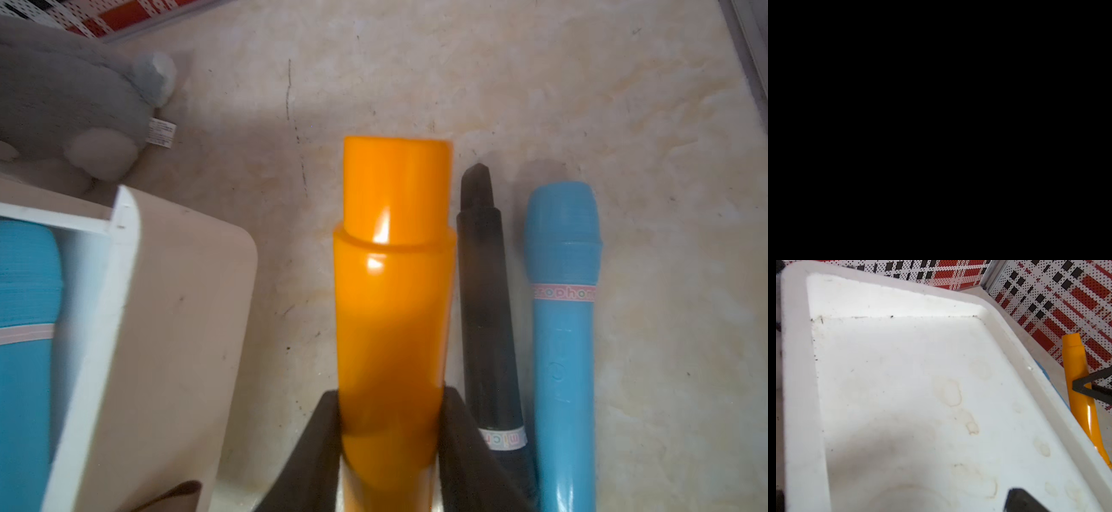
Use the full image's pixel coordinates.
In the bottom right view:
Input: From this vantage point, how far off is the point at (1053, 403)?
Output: Around 20 cm.
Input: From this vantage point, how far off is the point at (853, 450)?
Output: Around 10 cm.
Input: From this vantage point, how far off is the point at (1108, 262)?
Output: Around 61 cm.
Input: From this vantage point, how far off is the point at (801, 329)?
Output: Around 10 cm.
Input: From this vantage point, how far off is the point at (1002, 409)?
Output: Around 18 cm.
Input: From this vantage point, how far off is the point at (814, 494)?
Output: Around 7 cm.
